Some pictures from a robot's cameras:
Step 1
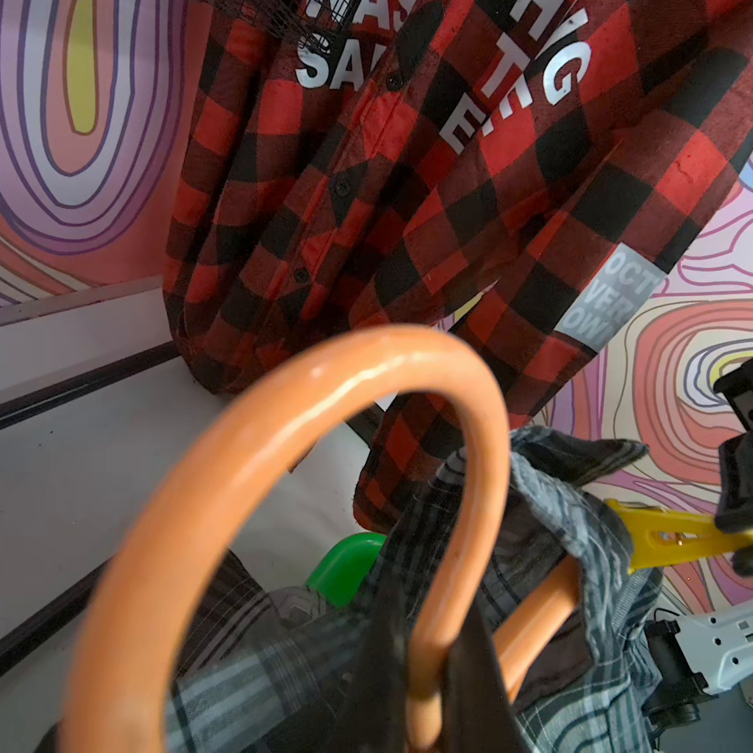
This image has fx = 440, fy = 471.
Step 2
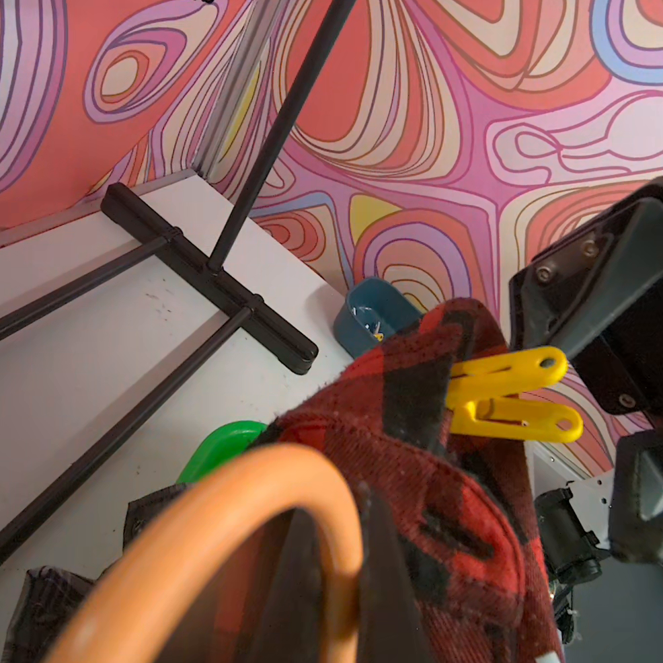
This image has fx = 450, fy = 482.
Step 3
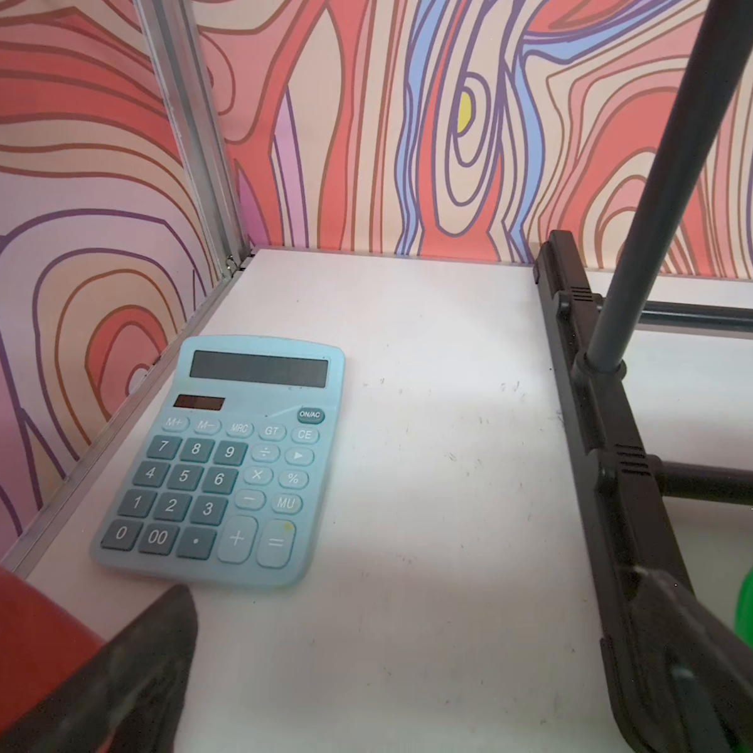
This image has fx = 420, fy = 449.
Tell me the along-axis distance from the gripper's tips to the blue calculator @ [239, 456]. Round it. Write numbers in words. Fourteen centimetres
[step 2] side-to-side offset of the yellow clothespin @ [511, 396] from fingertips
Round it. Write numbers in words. Six centimetres right
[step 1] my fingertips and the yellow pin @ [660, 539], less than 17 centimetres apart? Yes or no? Yes
